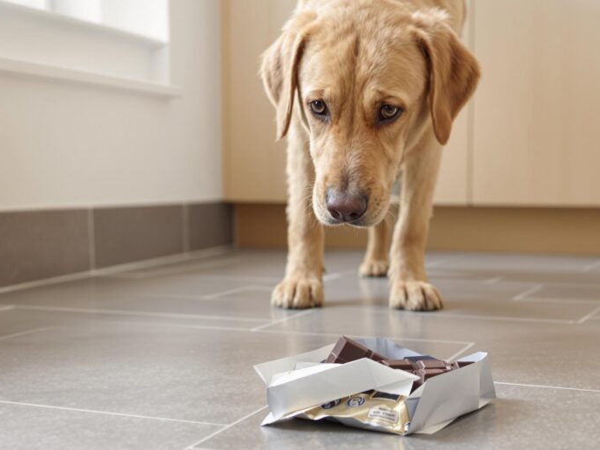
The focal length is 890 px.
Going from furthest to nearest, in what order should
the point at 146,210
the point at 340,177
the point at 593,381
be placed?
the point at 146,210 > the point at 340,177 > the point at 593,381

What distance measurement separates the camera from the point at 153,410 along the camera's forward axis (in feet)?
4.50

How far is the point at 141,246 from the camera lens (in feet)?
12.0

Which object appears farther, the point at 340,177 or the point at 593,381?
the point at 340,177

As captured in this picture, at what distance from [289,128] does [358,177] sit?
0.67 meters

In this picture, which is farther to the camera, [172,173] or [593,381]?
[172,173]

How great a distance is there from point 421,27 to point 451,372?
4.14 ft

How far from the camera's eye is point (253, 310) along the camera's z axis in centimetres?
241

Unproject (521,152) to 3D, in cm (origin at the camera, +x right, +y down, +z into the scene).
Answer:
(96, -31, 384)

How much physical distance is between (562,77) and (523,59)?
181 mm

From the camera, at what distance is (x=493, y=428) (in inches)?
49.5

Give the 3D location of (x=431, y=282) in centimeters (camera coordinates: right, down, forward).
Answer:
(44, 19, 301)

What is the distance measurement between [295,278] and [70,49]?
4.49 ft

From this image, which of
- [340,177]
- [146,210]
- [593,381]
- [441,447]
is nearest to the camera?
[441,447]

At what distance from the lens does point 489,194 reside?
391 centimetres

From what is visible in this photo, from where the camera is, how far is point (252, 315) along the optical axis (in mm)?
2318

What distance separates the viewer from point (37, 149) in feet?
9.90

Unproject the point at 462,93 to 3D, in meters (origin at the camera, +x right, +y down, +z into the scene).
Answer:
(0.42, -0.34, 2.30)

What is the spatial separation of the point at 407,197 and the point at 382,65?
1.86ft

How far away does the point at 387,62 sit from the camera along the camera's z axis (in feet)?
6.96

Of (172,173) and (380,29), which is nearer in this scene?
(380,29)

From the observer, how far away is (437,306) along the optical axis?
7.80ft

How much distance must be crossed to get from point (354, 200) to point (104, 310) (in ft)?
2.80
